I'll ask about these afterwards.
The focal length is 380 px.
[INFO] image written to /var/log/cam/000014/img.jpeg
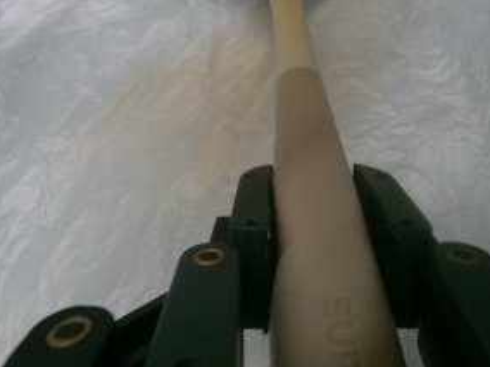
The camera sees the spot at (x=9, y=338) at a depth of 0.134 m.
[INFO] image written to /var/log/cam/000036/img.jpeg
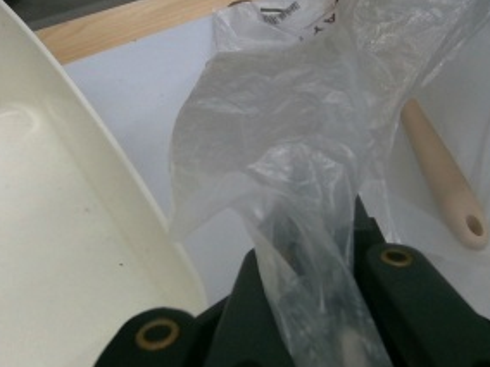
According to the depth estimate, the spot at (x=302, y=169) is 0.095 m from the camera.
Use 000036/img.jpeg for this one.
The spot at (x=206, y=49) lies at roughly 0.356 m from the camera.
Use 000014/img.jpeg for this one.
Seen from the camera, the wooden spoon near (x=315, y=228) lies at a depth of 0.082 m.
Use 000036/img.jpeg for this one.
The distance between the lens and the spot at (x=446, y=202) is 0.233 m.
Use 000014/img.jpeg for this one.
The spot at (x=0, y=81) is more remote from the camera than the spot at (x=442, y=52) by 0.034 m.
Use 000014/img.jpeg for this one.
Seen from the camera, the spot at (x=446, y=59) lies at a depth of 0.169 m.
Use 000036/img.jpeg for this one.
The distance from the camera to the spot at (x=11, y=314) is 0.212 m.
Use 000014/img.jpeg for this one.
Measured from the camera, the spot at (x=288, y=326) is 0.068 m away.
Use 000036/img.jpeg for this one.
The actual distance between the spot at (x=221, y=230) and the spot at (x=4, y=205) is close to 0.138 m.
